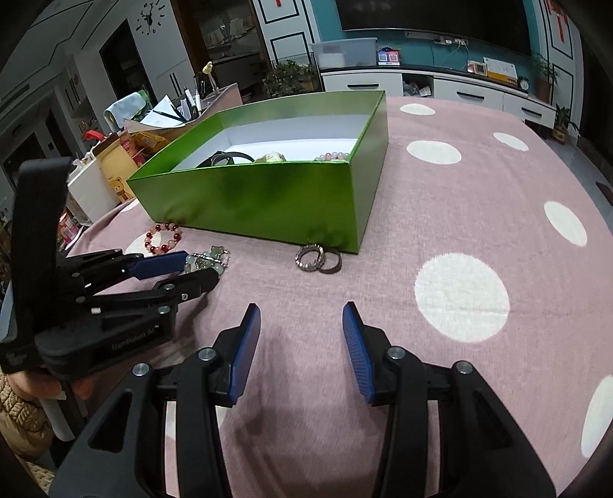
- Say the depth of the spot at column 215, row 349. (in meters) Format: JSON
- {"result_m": 0.079}
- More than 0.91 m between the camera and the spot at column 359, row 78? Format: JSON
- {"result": true}
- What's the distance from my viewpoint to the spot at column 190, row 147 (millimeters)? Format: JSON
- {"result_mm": 310}
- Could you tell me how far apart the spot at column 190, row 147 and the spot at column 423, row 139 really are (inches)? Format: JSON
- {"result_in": 13.6}
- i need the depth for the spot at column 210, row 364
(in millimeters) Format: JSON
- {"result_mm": 71}
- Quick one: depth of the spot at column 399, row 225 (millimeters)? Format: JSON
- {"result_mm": 181}
